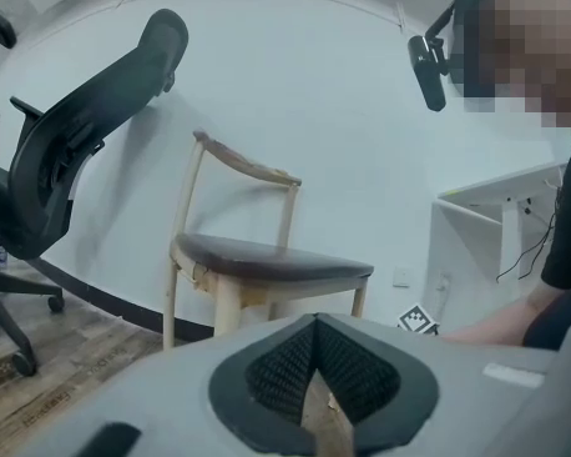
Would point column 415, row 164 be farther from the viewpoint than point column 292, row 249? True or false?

true

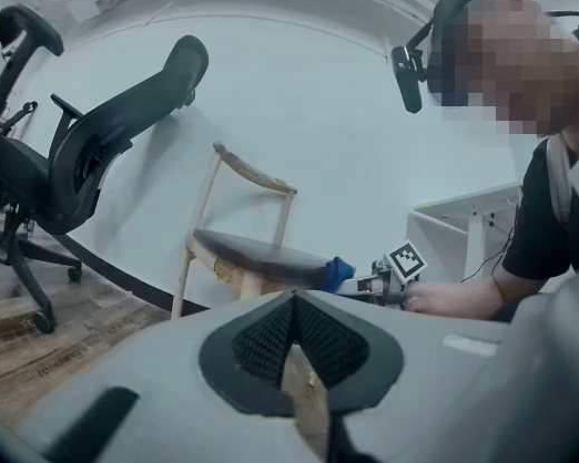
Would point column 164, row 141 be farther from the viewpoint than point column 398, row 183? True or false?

false

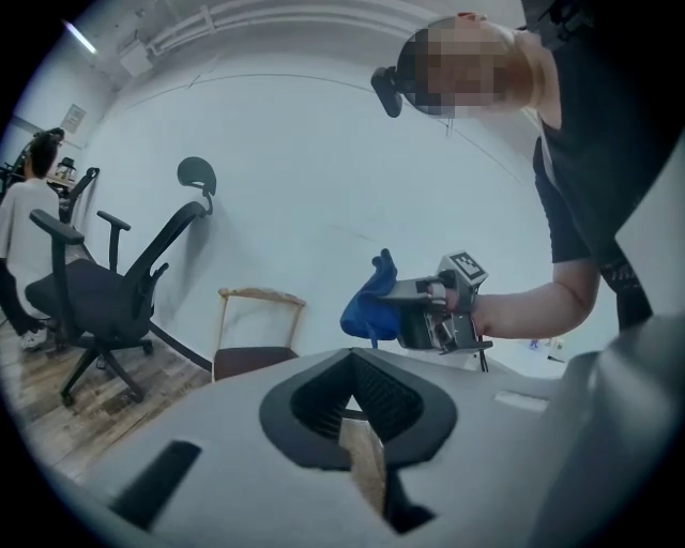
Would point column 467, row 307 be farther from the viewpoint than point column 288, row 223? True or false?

false

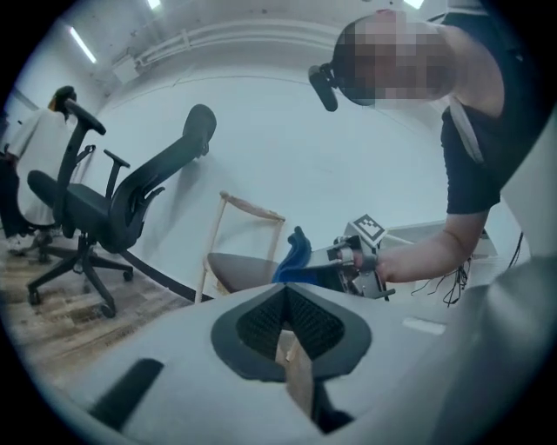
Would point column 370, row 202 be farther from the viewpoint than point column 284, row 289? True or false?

true

